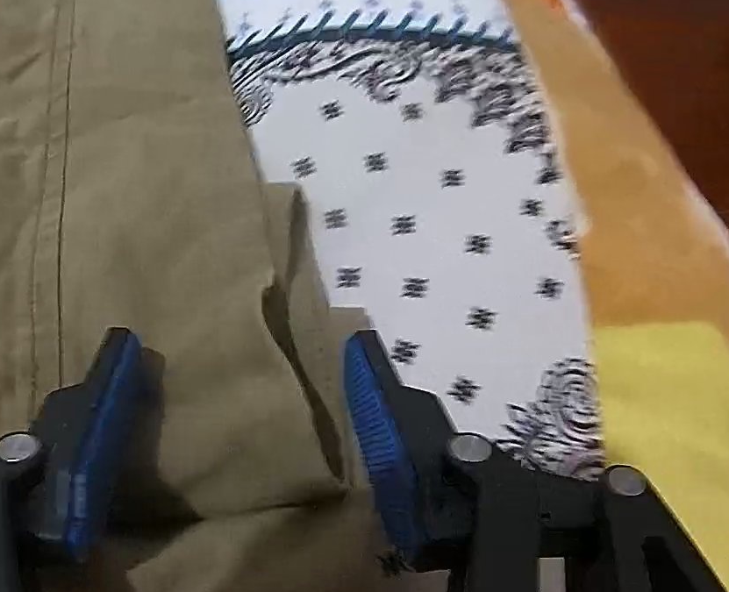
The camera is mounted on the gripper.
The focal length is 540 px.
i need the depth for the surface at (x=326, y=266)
6.1 inches

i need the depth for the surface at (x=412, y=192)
6.3 inches

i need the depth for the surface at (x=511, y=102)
6.8 inches

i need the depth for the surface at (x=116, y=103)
5.9 inches

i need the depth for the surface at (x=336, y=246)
6.1 inches

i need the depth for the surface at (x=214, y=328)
4.7 inches

